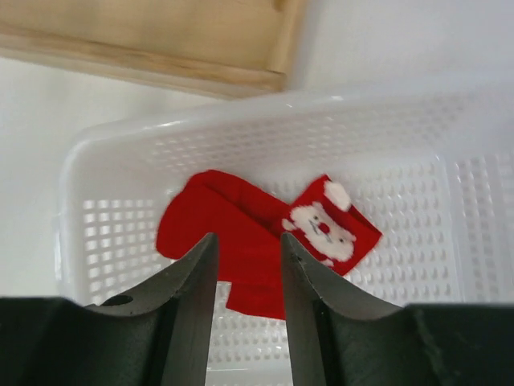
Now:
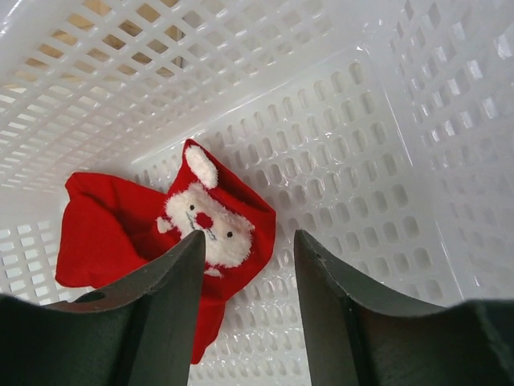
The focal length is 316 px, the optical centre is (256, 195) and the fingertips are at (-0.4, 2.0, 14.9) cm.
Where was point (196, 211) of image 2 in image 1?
[319, 221]
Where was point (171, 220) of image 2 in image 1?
[294, 223]
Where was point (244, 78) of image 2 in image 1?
[364, 151]
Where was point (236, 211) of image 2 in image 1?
[345, 227]
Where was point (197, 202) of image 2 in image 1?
[319, 215]
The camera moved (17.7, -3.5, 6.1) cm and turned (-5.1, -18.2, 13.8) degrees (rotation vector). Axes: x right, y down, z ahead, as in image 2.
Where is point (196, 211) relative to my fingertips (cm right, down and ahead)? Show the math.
Match in image 1: (319, 221)
Lens distortion: small
With the camera's turn undone = (319, 221) rotated by (5.1, 18.2, -13.8) degrees = (435, 163)
Parallax in x = 435 - 196 = 239 px
Pixels from centre = 435 - 256 = 179 px
Depth = (focal length × move right - pixels from centre × move ahead) / parallax = (316 × 17.7 - 179 × 6.1) / 239 = (5593.2 - 1091.9) / 239 = 4501.3 / 239 = 18.8 cm
Right of the camera = (x - centre x) × depth / focal length = (196 - 256) × 18.8 / 316 = -3.6 cm
Down from the camera = (y - centre y) × depth / focal length = (211 - 195) × 18.8 / 316 = 1.0 cm
From the fingertips = (right, down, depth) - fingertips = (-3.6, 1.0, 18.8) - (-0.4, 2.0, 14.9) = (-3.2, -1.0, 3.9) cm
Would the fingertips close on that exact spot? no
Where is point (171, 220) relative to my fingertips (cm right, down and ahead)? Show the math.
Match in image 1: (294, 223)
Lens distortion: small
With the camera's turn undone = (294, 223) rotated by (5.1, 18.2, -13.8) degrees = (405, 172)
Parallax in x = 405 - 171 = 234 px
Pixels from centre = 405 - 256 = 149 px
Depth = (focal length × move right - pixels from centre × move ahead) / parallax = (316 × 17.7 - 149 × 6.1) / 234 = (5593.2 - 908.9) / 234 = 4684.3 / 234 = 20.0 cm
Right of the camera = (x - centre x) × depth / focal length = (171 - 256) × 20.0 / 316 = -5.4 cm
Down from the camera = (y - centre y) × depth / focal length = (220 - 195) × 20.0 / 316 = 1.6 cm
From the fingertips = (right, down, depth) - fingertips = (-5.4, 1.6, 20.0) - (-0.4, 2.0, 14.9) = (-5.0, -0.4, 5.1) cm
Would the fingertips close on that exact spot? no
